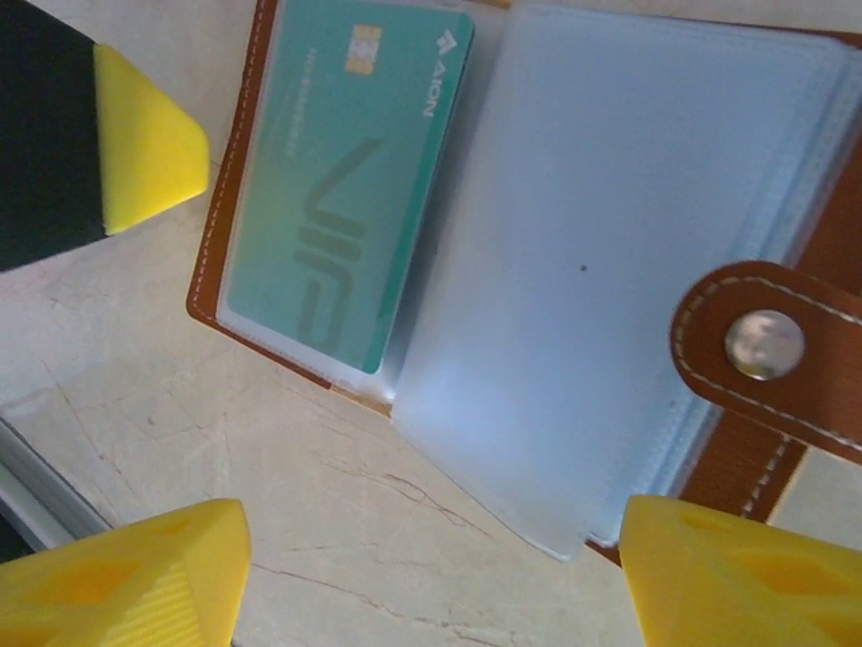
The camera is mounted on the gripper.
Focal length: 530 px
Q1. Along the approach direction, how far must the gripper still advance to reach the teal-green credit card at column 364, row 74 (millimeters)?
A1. Approx. 72 mm.

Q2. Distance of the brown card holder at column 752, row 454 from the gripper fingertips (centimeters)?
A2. Approx. 5.8 cm.

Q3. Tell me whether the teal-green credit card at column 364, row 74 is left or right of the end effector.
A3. Left.

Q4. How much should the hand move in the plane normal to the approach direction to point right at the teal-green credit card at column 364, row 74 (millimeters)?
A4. Left 16 mm; up 71 mm.

